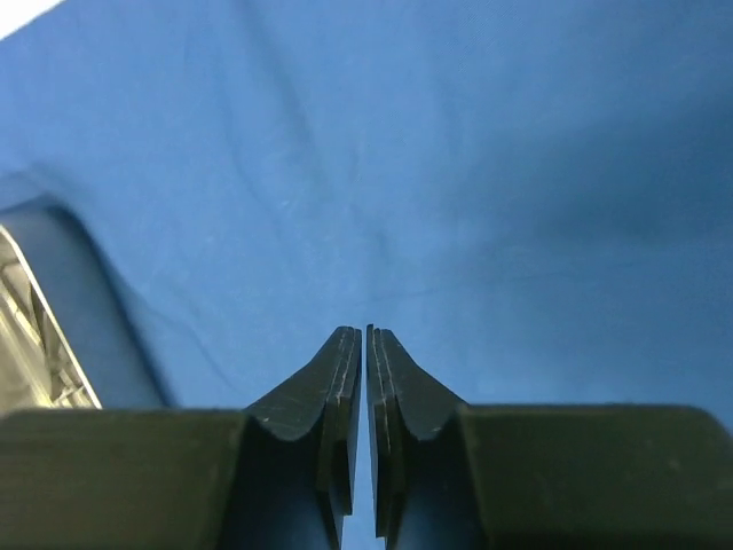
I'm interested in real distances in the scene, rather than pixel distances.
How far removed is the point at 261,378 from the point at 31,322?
7.55 inches

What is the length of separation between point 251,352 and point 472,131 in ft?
0.560

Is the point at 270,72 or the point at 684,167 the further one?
the point at 270,72

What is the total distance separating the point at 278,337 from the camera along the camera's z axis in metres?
0.248

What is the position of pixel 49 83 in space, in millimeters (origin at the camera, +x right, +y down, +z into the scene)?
(-171, -103, 242)

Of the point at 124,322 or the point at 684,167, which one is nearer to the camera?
the point at 684,167

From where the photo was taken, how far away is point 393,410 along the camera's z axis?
0.078 meters

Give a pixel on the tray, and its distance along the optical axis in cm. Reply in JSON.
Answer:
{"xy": [29, 345], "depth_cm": 34.0}

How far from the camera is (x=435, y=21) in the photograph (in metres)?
0.165

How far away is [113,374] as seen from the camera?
0.274 metres

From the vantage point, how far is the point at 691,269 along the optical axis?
0.538 ft

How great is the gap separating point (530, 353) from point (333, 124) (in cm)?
13.2

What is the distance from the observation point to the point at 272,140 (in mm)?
204

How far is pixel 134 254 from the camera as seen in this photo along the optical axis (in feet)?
0.872

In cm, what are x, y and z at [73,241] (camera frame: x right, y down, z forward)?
(-17.4, -1.9, 26.8)

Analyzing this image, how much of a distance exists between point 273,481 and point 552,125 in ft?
0.527

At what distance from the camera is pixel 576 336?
0.619 feet

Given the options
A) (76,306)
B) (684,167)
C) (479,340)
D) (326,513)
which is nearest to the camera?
(326,513)
